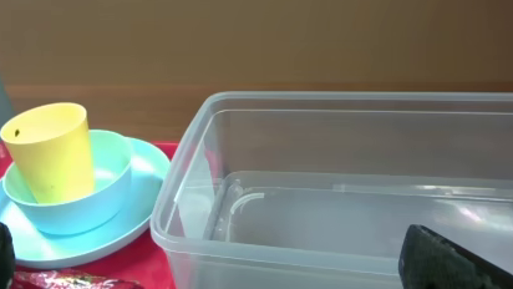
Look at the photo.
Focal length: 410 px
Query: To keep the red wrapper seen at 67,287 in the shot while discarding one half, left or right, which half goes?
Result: right
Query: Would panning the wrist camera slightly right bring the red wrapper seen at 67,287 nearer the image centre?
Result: no
